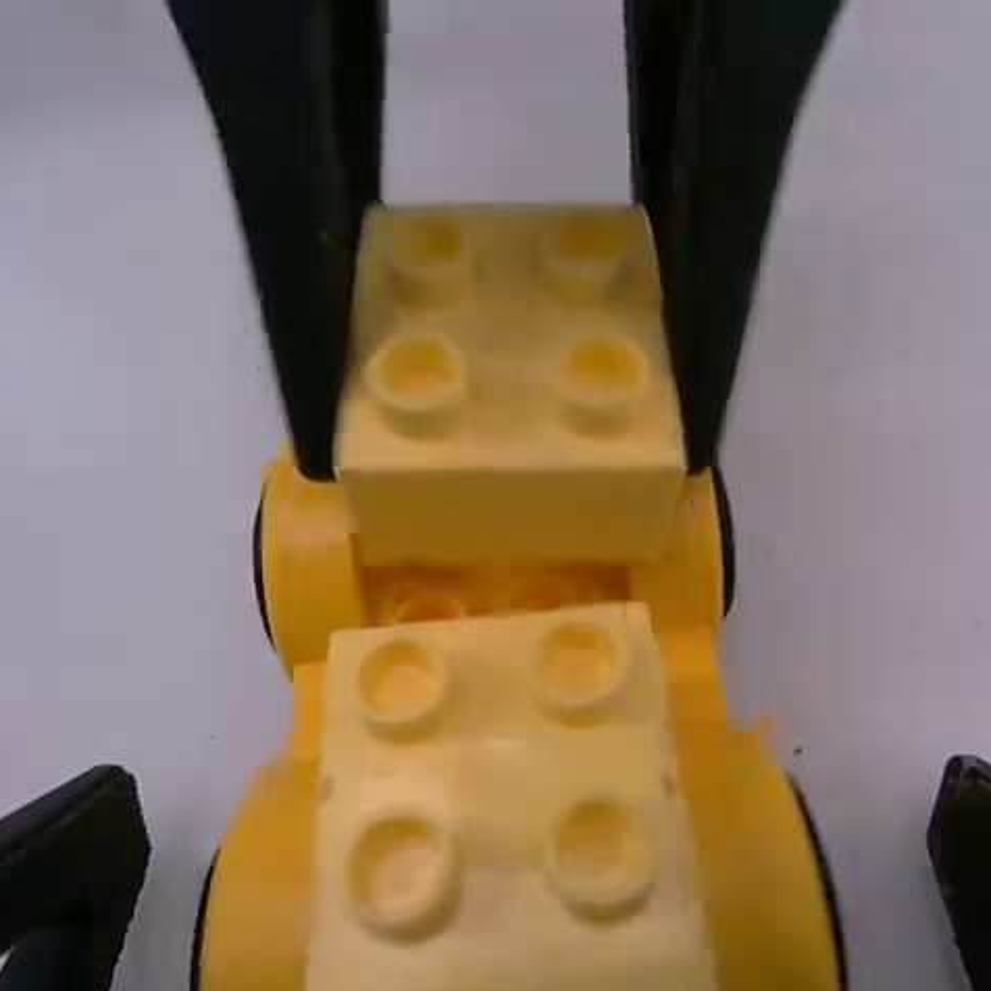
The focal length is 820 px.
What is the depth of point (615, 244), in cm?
8.8
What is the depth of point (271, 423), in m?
0.15
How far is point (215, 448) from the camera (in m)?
0.15
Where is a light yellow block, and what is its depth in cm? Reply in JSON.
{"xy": [511, 432], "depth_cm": 7.8}
